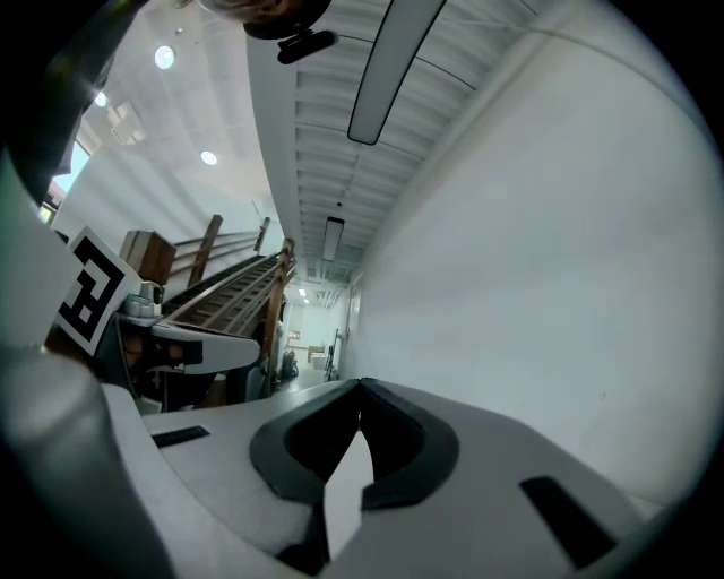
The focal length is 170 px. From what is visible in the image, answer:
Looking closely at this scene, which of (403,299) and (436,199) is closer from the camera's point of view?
(436,199)

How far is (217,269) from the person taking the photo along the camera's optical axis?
8.153 ft

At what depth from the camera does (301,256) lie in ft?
10.657

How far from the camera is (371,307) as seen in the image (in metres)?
2.194

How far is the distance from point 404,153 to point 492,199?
109.5 centimetres

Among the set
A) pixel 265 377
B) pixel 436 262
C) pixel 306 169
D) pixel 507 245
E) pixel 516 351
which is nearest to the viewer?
pixel 516 351

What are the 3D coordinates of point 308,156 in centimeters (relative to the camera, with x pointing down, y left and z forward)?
(-133.3, 56.3, 136.5)

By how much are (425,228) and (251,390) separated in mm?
2273

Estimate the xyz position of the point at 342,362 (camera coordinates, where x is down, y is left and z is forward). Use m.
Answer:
(1.432, 0.469, 3.259)

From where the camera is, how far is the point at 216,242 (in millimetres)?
2351

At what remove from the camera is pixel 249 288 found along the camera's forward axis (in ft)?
4.652

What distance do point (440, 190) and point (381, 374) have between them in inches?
64.01

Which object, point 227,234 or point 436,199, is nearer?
point 436,199

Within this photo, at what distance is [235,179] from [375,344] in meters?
3.330

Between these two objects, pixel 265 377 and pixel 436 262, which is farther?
pixel 265 377

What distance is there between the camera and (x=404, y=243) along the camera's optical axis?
5.113 ft

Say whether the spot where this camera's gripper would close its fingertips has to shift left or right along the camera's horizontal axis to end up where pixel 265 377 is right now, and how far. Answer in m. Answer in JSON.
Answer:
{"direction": "left", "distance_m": 1.217}

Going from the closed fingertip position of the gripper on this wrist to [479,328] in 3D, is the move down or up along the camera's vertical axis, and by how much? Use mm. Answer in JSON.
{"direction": "down", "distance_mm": 108}

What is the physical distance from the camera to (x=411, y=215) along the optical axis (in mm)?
1501

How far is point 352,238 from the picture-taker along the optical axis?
2827 millimetres

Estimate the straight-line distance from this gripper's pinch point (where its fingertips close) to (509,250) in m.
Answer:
0.768

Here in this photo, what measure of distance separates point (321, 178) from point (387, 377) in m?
2.128

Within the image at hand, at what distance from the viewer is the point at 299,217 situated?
2.137m

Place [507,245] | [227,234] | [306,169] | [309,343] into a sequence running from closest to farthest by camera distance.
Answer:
[507,245] → [306,169] → [227,234] → [309,343]

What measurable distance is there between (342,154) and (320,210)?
944 mm

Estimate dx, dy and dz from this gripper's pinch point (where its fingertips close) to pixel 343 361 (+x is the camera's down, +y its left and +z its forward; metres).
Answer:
(1.353, 0.438, 3.152)

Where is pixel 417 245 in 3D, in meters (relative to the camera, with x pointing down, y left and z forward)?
(-0.365, -0.419, 1.295)
